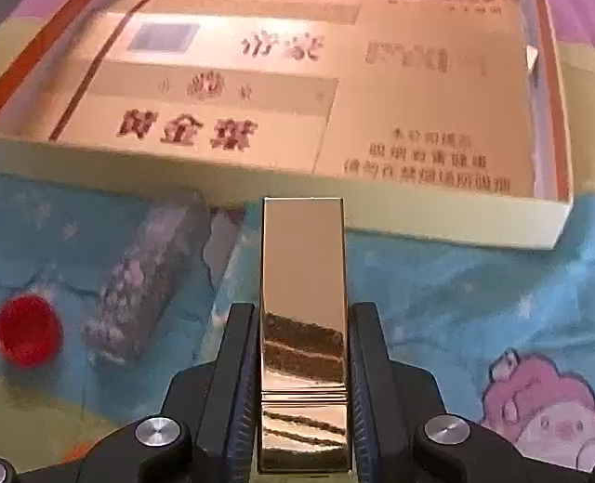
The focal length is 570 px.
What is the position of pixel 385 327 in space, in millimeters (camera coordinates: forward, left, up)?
(218, -34, -33)

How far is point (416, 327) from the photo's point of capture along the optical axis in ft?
0.709

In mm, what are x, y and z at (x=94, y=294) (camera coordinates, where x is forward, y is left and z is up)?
(241, 89, -25)

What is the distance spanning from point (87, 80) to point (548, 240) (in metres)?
0.271

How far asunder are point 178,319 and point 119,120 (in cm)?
13.0

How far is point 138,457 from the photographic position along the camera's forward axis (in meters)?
0.073

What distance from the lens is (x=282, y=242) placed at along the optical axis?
0.124m

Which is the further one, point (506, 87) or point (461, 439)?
point (506, 87)

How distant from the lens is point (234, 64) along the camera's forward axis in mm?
314

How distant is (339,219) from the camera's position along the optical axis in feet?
0.413

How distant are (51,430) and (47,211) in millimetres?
115

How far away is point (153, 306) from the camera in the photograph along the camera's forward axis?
0.741 ft

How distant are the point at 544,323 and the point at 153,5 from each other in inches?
12.51

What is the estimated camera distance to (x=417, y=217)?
0.755 feet

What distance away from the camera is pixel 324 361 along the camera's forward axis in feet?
0.364

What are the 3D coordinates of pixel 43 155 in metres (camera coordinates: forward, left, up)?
(0.261, 0.125, 0.040)

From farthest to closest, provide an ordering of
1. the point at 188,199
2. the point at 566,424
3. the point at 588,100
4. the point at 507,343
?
the point at 588,100
the point at 188,199
the point at 507,343
the point at 566,424

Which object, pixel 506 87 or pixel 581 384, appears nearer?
pixel 581 384

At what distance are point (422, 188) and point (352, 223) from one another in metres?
0.039

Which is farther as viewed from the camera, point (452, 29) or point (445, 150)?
point (452, 29)

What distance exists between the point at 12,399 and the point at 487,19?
32.6cm

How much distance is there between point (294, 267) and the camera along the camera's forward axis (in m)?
0.121

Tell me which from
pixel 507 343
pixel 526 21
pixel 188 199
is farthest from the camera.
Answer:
pixel 526 21
